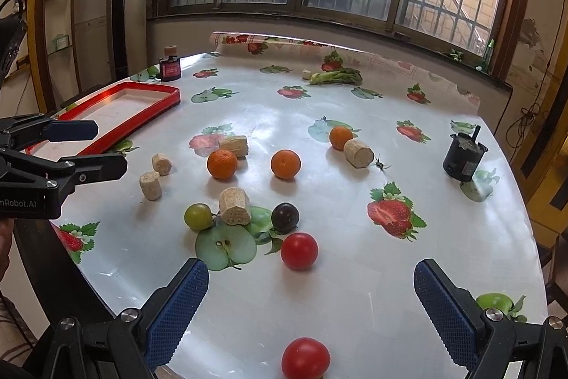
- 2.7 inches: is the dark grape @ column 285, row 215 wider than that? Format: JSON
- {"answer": false}
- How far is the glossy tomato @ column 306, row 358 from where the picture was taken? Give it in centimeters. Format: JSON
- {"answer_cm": 13.6}
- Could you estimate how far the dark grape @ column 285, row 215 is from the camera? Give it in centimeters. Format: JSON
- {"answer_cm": 24.0}
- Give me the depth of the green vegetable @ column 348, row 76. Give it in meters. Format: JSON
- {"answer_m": 0.636}
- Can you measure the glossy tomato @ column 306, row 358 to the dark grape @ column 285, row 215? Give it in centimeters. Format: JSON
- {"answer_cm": 13.4}
